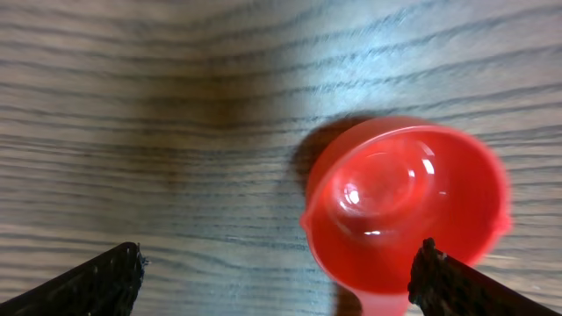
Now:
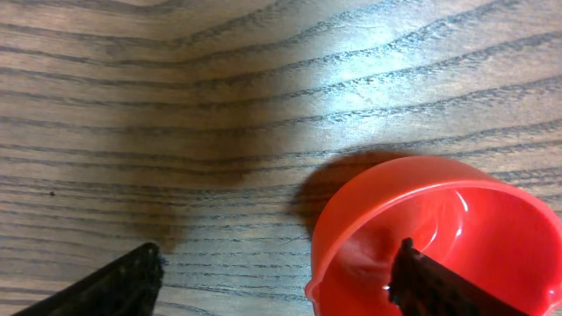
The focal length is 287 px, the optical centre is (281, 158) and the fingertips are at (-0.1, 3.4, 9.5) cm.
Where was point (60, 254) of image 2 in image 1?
[93, 208]
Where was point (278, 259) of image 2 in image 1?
[279, 212]
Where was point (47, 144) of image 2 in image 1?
[84, 112]
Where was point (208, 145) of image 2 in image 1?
[219, 112]
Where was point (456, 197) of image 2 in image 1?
[419, 146]
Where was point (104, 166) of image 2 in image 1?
[132, 130]
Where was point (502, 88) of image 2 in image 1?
[466, 62]
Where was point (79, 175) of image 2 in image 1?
[110, 138]
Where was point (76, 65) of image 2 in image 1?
[110, 45]
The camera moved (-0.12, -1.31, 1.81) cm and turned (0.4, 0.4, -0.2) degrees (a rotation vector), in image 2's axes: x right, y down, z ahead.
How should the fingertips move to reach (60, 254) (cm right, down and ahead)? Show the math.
In image 1: (93, 208)
Lens distortion: small
Corrected for the turn = (93, 208) rotated by (-0.4, -0.4, 0.2) degrees = (90, 210)
Shift in y = 210 - 254 = -44 px
Pixels from centre = 210 - 158 = 52 px
Depth = (focal length · move down - pixels from centre · move ahead) / shift = (287 · (-1.31) - 52 · 1.81) / (-44) = (-375.97 - 94.12) / (-44) = -470.09 / (-44) = 10.7 cm
Right of the camera ≈ -8.4 cm
Down from the camera ≈ 3.6 cm
From the fingertips = (right, down, depth) - fingertips = (-8.4, 3.6, 10.7) - (-0.1, 3.4, 9.5) = (-8.3, 0.2, 1.2) cm
Would closing now pinch that exact spot? no
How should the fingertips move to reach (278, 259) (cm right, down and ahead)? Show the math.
In image 1: (279, 212)
Lens distortion: small
Corrected for the turn = (279, 212) rotated by (-0.4, -0.4, 0.2) degrees = (277, 214)
Shift in y = 214 - 259 = -45 px
Pixels from centre = 214 - 158 = 56 px
Depth = (focal length · move down - pixels from centre · move ahead) / shift = (287 · (-1.31) - 56 · 1.81) / (-45) = (-375.97 - 101.36) / (-45) = -477.33 / (-45) = 10.6 cm
Right of the camera = (x - centre x) · depth / focal length = (278 - 281) · 10.6 / 287 = -0.1 cm
Down from the camera = (y - centre y) · depth / focal length = (259 - 158) · 10.6 / 287 = 3.7 cm
From the fingertips = (right, down, depth) - fingertips = (-0.1, 3.7, 10.6) - (-0.1, 3.4, 9.5) = (0.0, 0.3, 1.1) cm
Would closing now pinch that exact spot? maybe
